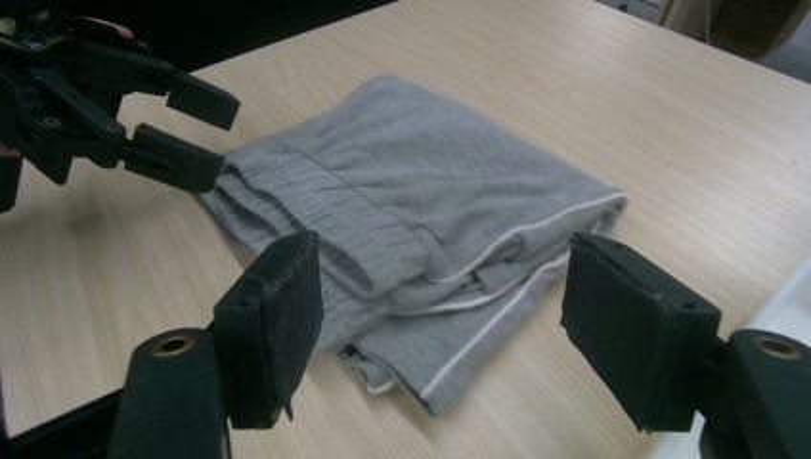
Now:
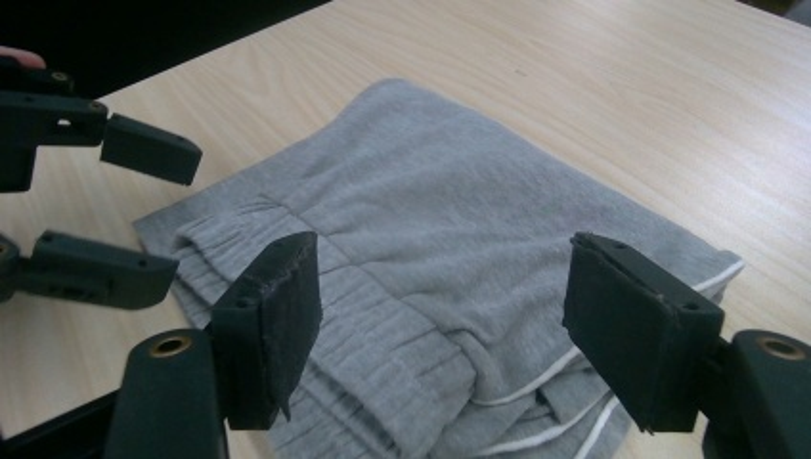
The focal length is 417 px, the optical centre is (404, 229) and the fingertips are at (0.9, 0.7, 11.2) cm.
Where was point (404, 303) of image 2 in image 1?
[382, 211]
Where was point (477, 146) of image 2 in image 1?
[445, 118]
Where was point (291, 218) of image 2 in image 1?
[304, 159]
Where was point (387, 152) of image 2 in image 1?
[378, 120]
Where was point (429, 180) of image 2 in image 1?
[407, 137]
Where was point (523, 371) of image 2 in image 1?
[463, 259]
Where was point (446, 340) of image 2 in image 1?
[409, 231]
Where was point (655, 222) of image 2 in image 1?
[569, 171]
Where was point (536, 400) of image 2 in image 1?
[472, 280]
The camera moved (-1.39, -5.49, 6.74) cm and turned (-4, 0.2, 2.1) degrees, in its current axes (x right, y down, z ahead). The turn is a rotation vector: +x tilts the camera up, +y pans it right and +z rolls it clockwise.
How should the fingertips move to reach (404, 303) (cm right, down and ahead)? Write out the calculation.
In image 1: (382, 211)
Lens distortion: small
Without the rotation = (382, 211) rotated by (4, -0.2, -2.1) degrees = (379, 183)
Shift in y = 183 - 303 = -120 px
Pixels from centre = 183 - 229 = -46 px
Depth = (focal length * move down - pixels from centre * move ahead) / shift = (417 * (-5.49) - (-46) * 6.74) / (-120) = (-2289.33 - (-310.04)) / (-120) = -1979.29 / (-120) = 16.5 cm
Right of the camera = (x - centre x) * depth / focal length = (404 - 404) * 16.5 / 417 = 0.0 cm
Down from the camera = (y - centre y) * depth / focal length = (303 - 229) * 16.5 / 417 = 2.9 cm
From the fingertips = (right, down, depth) - fingertips = (0.0, 2.9, 16.5) - (0.9, 0.7, 11.2) = (-0.9, 2.2, 5.3) cm
Between the fingers? no
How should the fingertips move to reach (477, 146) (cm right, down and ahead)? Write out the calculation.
In image 1: (445, 118)
Lens distortion: small
Without the rotation = (445, 118) rotated by (4, -0.2, -2.1) degrees = (440, 85)
Shift in y = 85 - 146 = -61 px
Pixels from centre = 85 - 229 = -144 px
Depth = (focal length * move down - pixels from centre * move ahead) / shift = (417 * (-5.49) - (-144) * 6.74) / (-61) = (-2289.33 - (-970.56)) / (-61) = -1318.77 / (-61) = 21.6 cm
Right of the camera = (x - centre x) * depth / focal length = (477 - 404) * 21.6 / 417 = 3.8 cm
Down from the camera = (y - centre y) * depth / focal length = (146 - 229) * 21.6 / 417 = -4.3 cm
From the fingertips = (right, down, depth) - fingertips = (3.8, -4.3, 21.6) - (0.9, 0.7, 11.2) = (2.9, -5.0, 10.4) cm
Between the fingers? no
